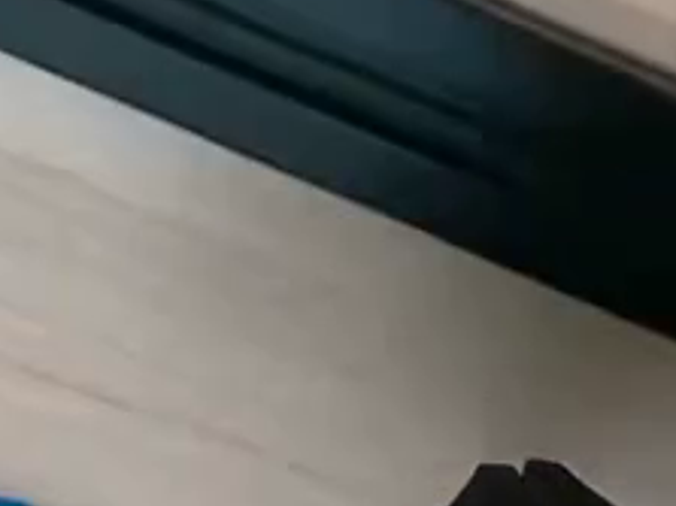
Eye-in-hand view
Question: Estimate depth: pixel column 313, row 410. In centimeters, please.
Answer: Depth: 11 centimeters.

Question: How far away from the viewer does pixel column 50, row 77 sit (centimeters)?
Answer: It's roughly 11 centimeters from the lens.

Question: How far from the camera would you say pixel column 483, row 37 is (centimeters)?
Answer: 9 centimeters, roughly.

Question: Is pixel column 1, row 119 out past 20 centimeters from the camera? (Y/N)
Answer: N.

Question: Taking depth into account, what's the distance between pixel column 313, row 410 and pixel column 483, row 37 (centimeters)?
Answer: Just about 5 centimeters.

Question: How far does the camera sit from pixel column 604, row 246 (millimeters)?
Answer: Maybe 97 millimeters.

